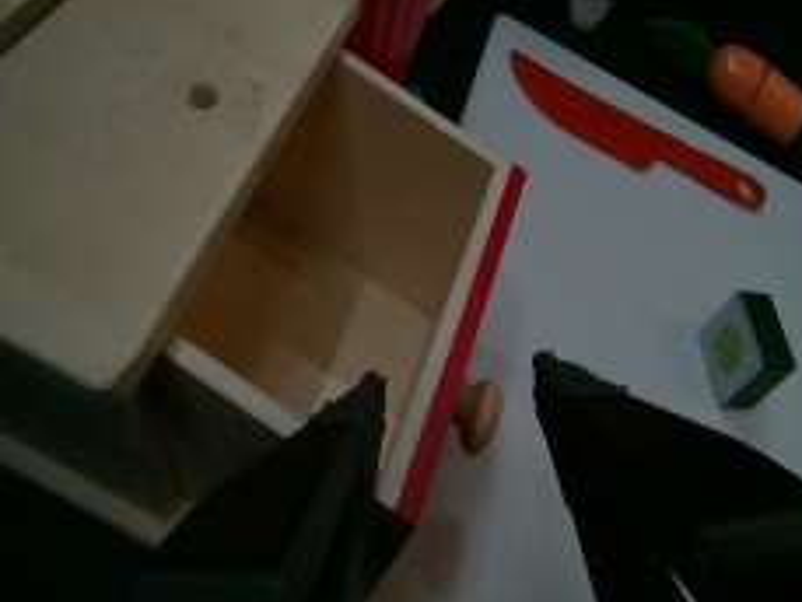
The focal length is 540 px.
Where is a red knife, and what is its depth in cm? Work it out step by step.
Location: (569, 106)
Edges: (517, 78), (758, 207)
Size in the image = √((758 − 517)² + (207 − 78)²) = 273 px
True size ≈ 17.5 cm
Distance = focal length × true size ÷ size in the image = 540 × 17.5 ÷ 273 = 34.6 cm
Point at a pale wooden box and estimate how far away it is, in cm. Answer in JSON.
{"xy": [215, 218], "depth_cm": 13.4}
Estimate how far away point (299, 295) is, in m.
0.236
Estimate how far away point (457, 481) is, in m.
0.228
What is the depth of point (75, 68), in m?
0.141
